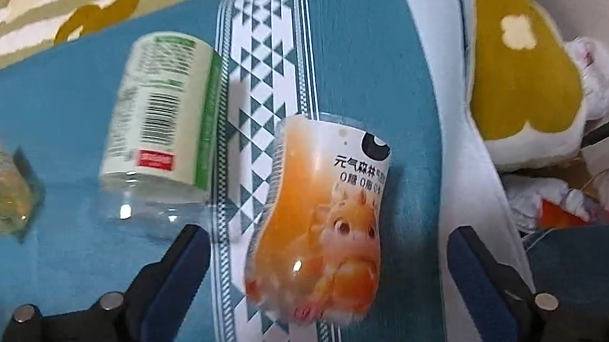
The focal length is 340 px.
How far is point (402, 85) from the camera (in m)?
0.208
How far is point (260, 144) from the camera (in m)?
0.205
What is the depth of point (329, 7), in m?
0.240
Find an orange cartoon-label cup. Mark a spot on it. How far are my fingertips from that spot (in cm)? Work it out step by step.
Where the fingertips would meet: pixel (327, 233), depth ≈ 12.9 cm
Orange cartoon-label cup: pixel (314, 250), depth ≈ 12.4 cm
Ahead = object depth - fingertip depth = 12.4 - 12.9 = -0.5 cm
Right of the fingertips ≈ -0.5 cm
Down from the fingertips ≈ 0.5 cm
Distance = sqrt(ahead^2 + right^2 + down^2) = sqrt((-0.5)^2 + (-0.5)^2 + 0.5^2) = 0.9 cm
